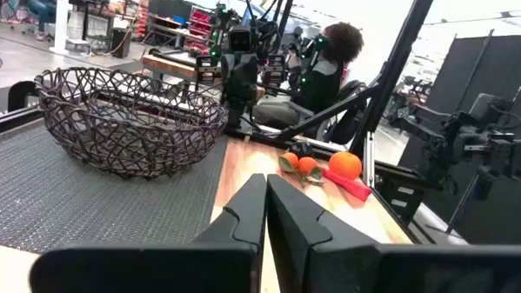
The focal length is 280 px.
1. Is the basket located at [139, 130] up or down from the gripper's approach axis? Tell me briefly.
Move the gripper down.
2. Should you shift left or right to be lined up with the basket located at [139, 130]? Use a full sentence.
The lateral correction needed for the basket located at [139, 130] is to the left.
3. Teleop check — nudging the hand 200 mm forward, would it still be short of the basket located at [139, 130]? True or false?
true
